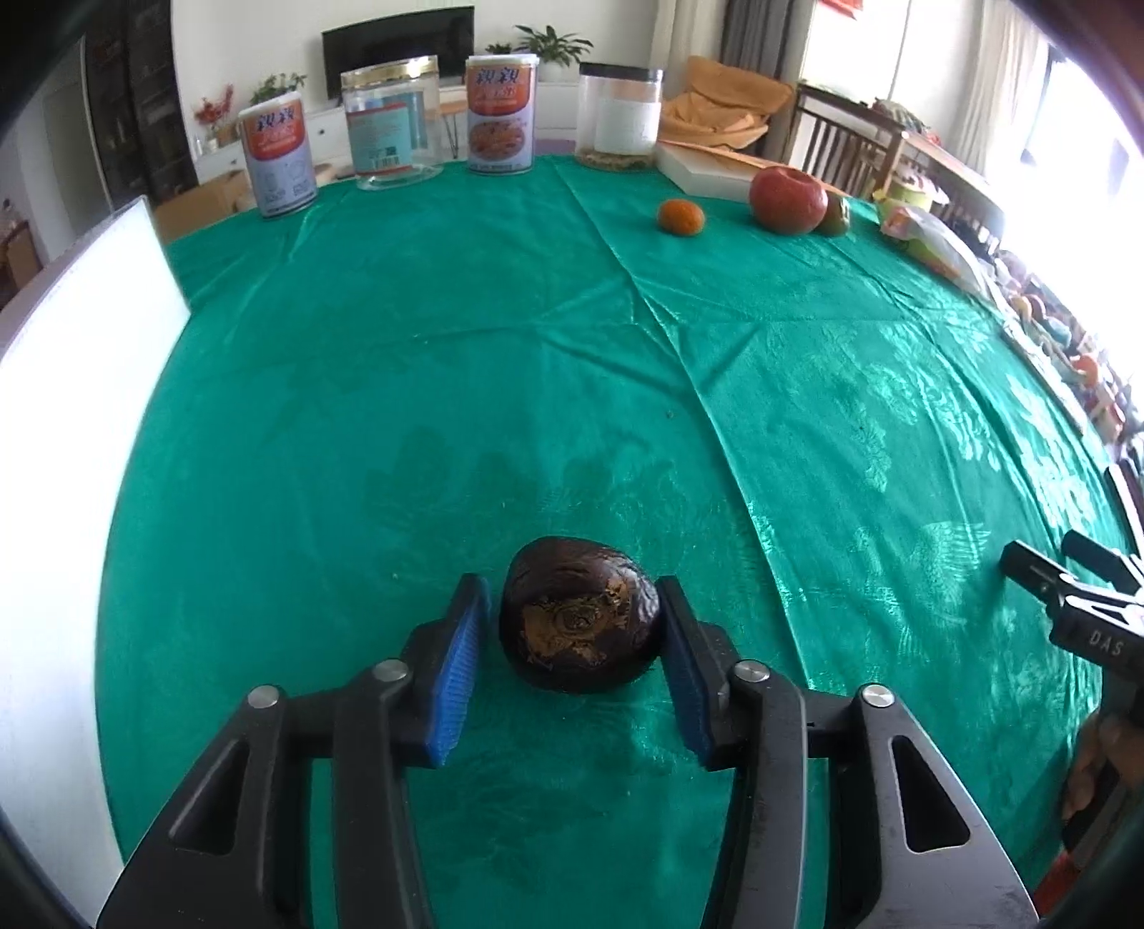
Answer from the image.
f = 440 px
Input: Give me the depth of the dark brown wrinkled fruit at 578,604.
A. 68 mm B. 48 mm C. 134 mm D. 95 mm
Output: D. 95 mm
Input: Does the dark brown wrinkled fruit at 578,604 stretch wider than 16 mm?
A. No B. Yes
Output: B. Yes
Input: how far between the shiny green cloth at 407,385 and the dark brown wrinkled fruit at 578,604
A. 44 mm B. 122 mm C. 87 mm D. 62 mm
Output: B. 122 mm
